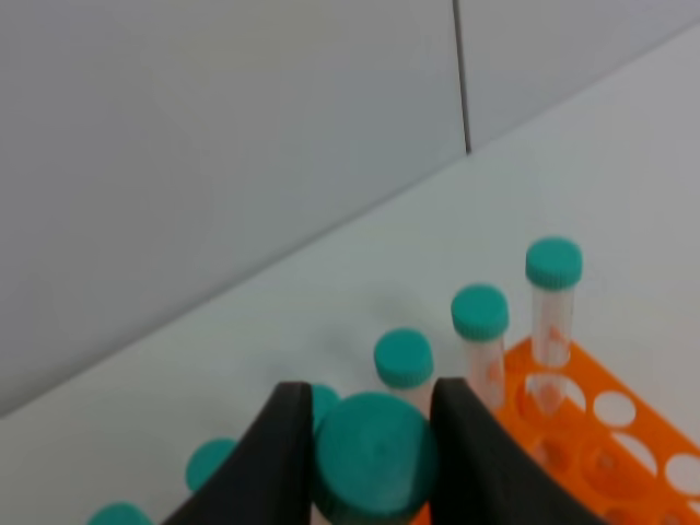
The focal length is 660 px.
- Depth order question: does the point at (615, 107) come after the point at (108, 277) going away from the camera?
- Yes
- What's the distance to the point at (618, 314) from the camera position?
- Close to 37.8 centimetres.
- depth check: the point at (90, 422) vs the point at (680, 67), which is farther
- The point at (680, 67) is the more distant one.
- what depth is the point at (552, 281) at
- I'd say 25.3 centimetres.
